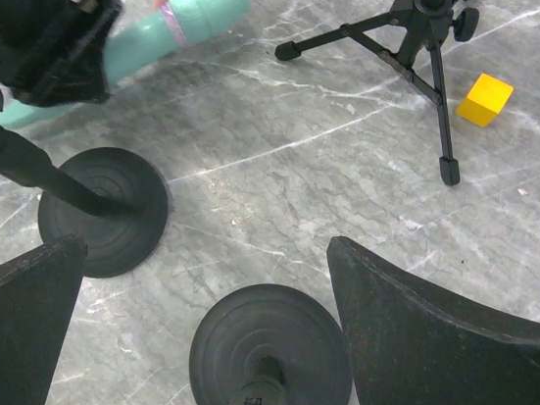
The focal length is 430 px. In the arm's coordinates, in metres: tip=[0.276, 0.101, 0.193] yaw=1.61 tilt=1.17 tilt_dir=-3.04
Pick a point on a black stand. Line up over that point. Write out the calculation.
Black stand: pixel (420, 13)
Spot straight below the gripper: (247, 287)
Offset right in the image: about 0.124 m
Offset up in the image: about 0.165 m
Image right, in the arm's axes = (cos(yaw), sin(yaw)) = (cos(1.61), sin(1.61)) = (-0.039, 0.999)
Image up, in the arm's axes = (-sin(yaw), cos(yaw)) = (-0.999, -0.039)
Move = offset right * image right + offset up * image up = 0.124 * (-0.039, 0.999) + 0.165 * (-0.999, -0.039) = (-0.170, 0.117) m
Goal = tip + move = (0.276, 0.101) + (-0.170, 0.117) = (0.106, 0.218) m
Length of the move = sqrt((-0.170)^2 + 0.117^2) = 0.206 m
Lined up already (within 0.02 m)? 0.206 >= 0.02, so no
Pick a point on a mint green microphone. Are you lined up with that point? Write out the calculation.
Mint green microphone: pixel (207, 7)
Spot straight below the gripper: (247, 287)
Offset right in the image: about -0.025 m
Offset up in the image: about 0.220 m
Image right, in the arm's axes = (cos(yaw), sin(yaw)) = (cos(1.61), sin(1.61)) = (-0.039, 0.999)
Image up, in the arm's axes = (-sin(yaw), cos(yaw)) = (-0.999, -0.039)
Move = offset right * image right + offset up * image up = -0.025 * (-0.039, 0.999) + 0.220 * (-0.999, -0.039) = (-0.219, -0.034) m
Goal = tip + move = (0.276, 0.101) + (-0.219, -0.034) = (0.057, 0.067) m
Length of the move = sqrt((-0.219)^2 + (-0.034)^2) = 0.222 m
Lined up (within 0.02 m)? 0.222 >= 0.02, so no
